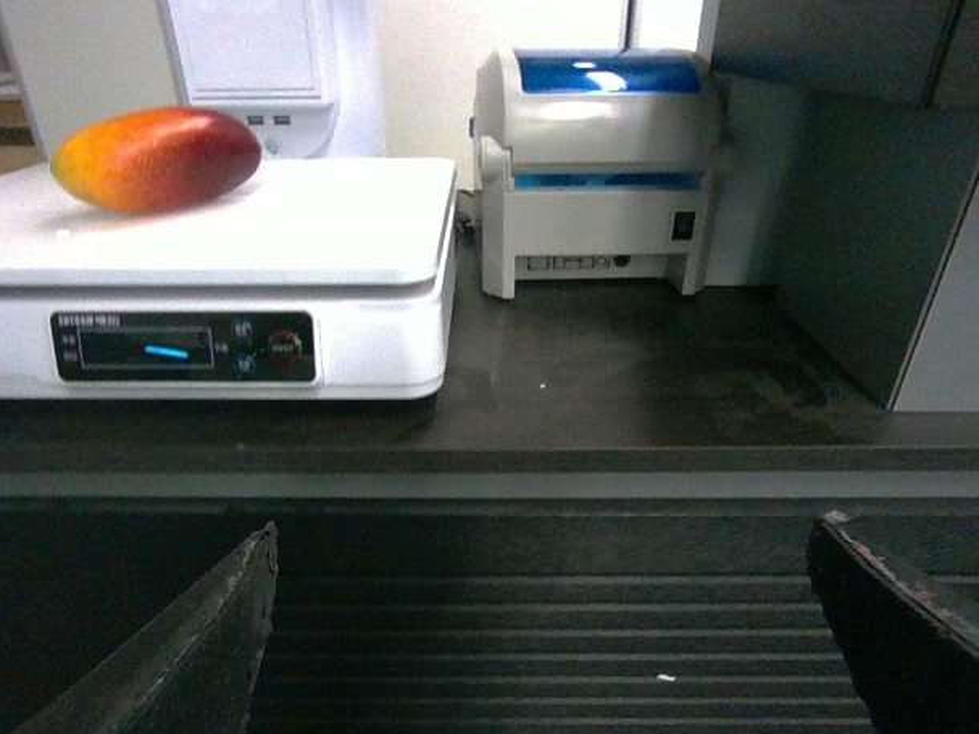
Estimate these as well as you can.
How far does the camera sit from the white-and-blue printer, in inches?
18.1
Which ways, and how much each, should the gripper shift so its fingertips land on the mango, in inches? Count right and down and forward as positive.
(-7.6, -0.2, 12.3)
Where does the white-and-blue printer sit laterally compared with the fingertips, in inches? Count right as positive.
2.8
